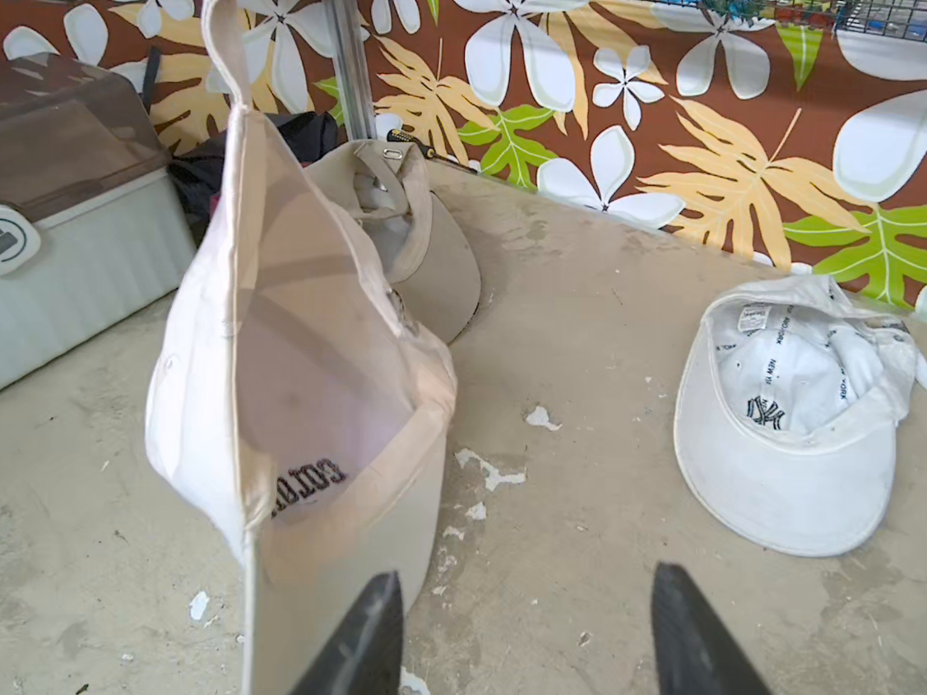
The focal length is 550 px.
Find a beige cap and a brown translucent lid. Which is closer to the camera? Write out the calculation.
Beige cap: at (371, 176), depth ≈ 62.5 cm
Brown translucent lid: at (9, 152), depth ≈ 47.4 cm
Depths: 47.4 < 62.5
Closer to the camera: brown translucent lid
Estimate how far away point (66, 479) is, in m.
0.44
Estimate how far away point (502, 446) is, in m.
0.47
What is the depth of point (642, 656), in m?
0.34
